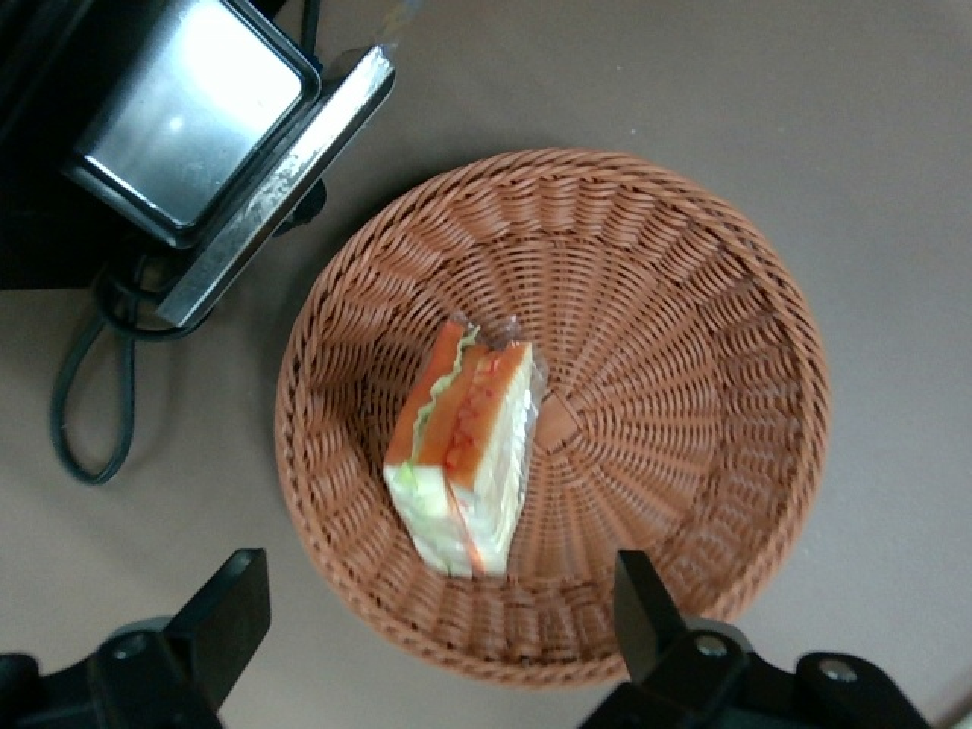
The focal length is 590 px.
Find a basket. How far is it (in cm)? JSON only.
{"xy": [714, 410], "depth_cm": 35.2}
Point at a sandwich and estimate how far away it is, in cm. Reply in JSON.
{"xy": [460, 450], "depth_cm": 24.1}
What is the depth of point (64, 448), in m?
0.35
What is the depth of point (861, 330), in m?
0.36
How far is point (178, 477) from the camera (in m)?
0.36
